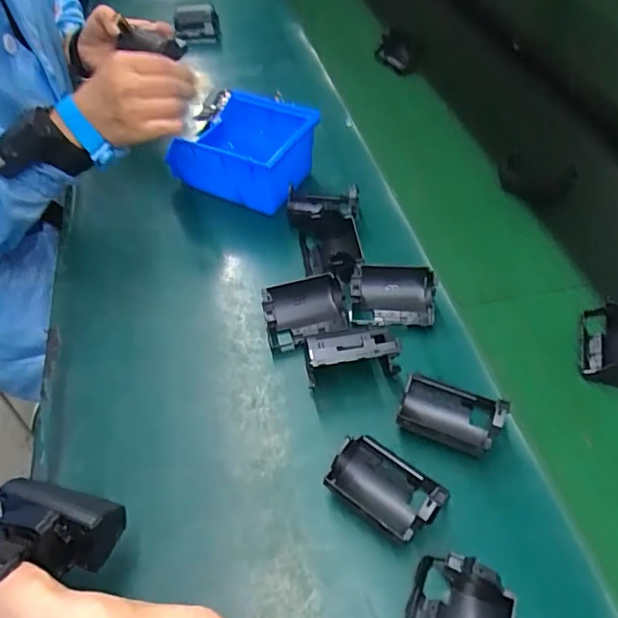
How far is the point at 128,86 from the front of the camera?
47.4 cm

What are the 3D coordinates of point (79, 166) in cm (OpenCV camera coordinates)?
(-22.6, -14.0, 51.0)

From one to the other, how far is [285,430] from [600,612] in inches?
8.52

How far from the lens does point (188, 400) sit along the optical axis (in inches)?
16.52

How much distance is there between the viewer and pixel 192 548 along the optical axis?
0.346m

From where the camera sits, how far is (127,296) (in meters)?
0.501

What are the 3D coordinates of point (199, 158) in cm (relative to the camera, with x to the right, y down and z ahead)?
(-11.4, -15.6, 54.7)

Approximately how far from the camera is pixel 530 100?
100.2 cm

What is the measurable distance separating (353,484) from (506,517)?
3.90 inches

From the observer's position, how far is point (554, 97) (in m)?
0.963

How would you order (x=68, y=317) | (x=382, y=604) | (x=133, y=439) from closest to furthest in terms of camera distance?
(x=382, y=604)
(x=133, y=439)
(x=68, y=317)

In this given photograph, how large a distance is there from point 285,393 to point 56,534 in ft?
0.642

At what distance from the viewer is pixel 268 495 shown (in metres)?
0.370

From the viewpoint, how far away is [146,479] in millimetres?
380

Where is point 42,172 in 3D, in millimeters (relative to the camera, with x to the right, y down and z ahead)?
(-254, -130, 492)

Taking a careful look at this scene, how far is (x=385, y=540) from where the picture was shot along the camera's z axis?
0.342 meters

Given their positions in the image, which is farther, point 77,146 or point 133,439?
point 77,146

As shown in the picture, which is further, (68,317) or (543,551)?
(68,317)

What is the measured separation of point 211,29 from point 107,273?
1.773ft

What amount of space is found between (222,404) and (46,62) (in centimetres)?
51.0

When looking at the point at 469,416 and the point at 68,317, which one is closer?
the point at 469,416

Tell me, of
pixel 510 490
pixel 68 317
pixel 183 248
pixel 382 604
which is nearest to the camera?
pixel 382 604

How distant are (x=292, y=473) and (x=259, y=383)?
3.19 inches
